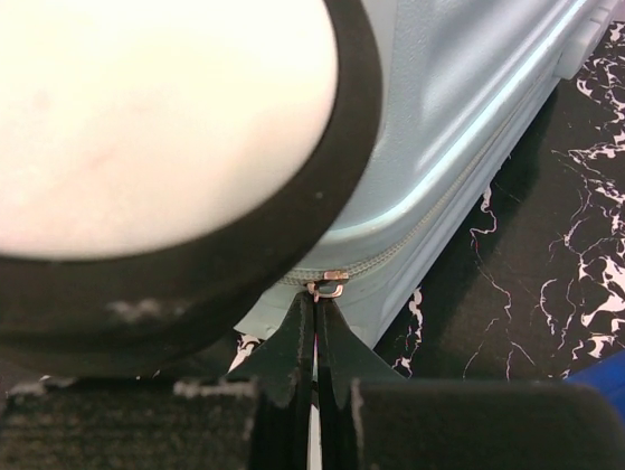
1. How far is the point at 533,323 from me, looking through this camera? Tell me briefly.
About 258 mm.
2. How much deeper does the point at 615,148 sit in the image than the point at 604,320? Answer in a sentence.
I'd say 90 mm.
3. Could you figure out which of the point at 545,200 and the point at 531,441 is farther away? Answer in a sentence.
I'd go with the point at 545,200.
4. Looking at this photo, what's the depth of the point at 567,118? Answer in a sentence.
The camera is 372 mm from the point at 567,118.
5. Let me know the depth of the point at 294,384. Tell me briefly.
Estimated at 76 mm.
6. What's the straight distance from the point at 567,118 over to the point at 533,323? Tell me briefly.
approx 210 mm
